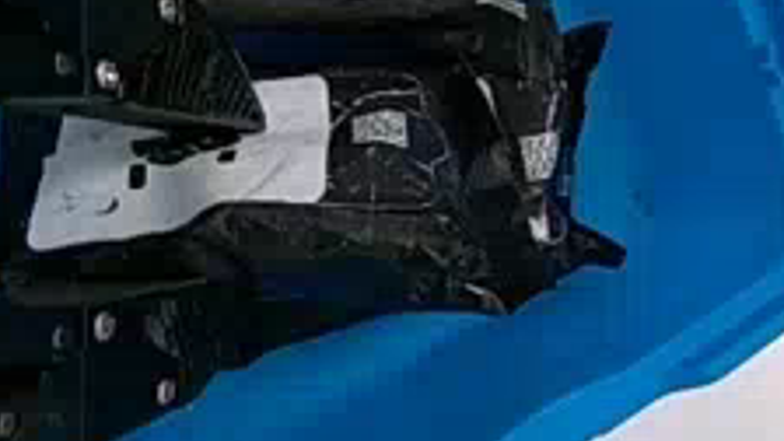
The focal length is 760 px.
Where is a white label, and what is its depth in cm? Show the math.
Location: (285, 159)
Edge pixels: (41, 191), (329, 132)
Size in the image = sqrt((329 - 41)^2 + (191 - 132)^2) = 294 px
True size ≈ 6.2 cm
Depth = focal length * true size / size in the image = 760 * 6.2 / 294 = 16.0 cm
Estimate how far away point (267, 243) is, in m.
0.164
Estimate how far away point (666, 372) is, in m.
0.213
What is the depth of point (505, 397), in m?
0.216
